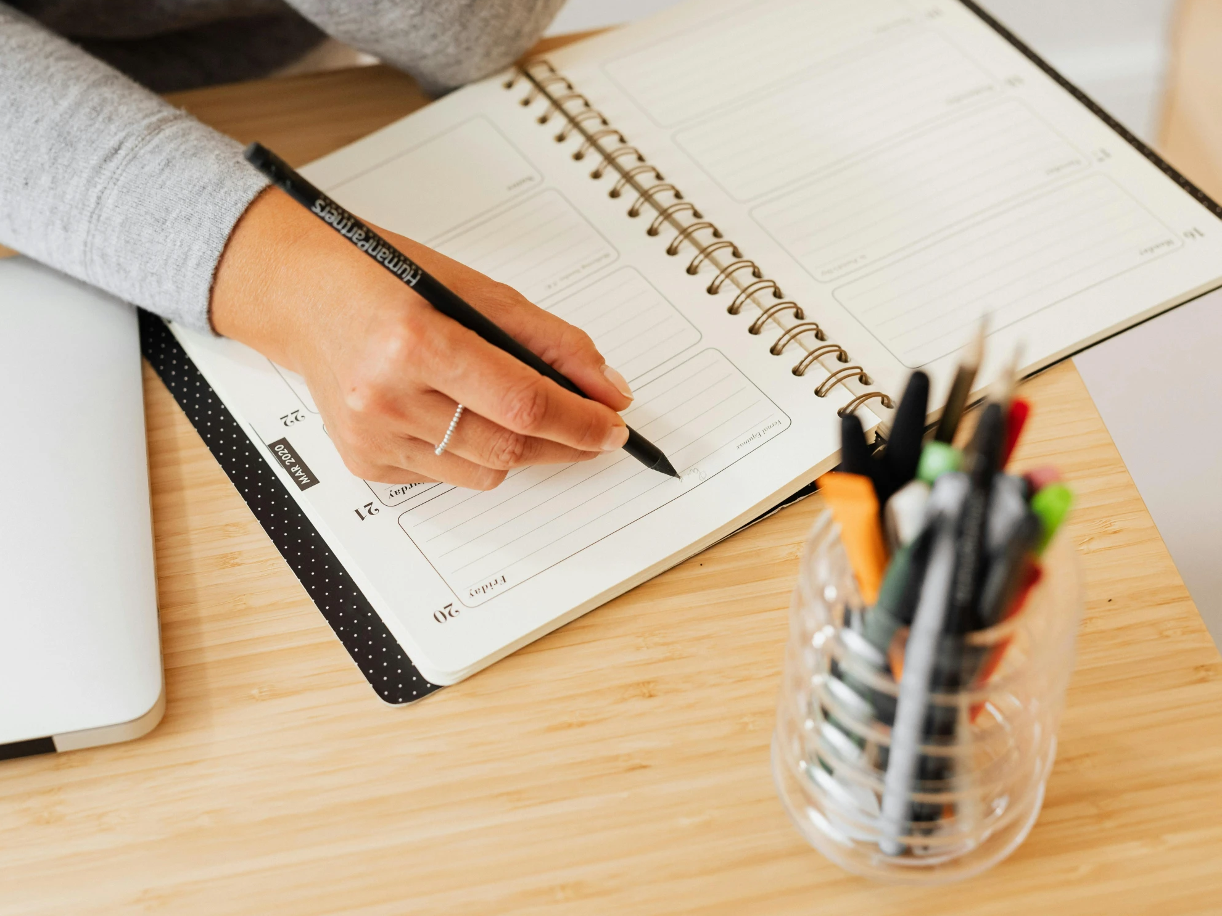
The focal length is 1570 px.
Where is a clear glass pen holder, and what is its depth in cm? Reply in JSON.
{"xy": [950, 744], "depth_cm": 40.9}
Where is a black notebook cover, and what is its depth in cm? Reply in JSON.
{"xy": [284, 522], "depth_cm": 53.5}
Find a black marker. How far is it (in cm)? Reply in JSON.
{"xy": [428, 286], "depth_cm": 50.1}
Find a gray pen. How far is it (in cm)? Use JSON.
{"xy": [921, 664], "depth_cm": 38.3}
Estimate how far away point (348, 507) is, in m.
0.531
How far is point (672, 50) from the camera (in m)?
0.662
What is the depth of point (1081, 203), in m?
0.579
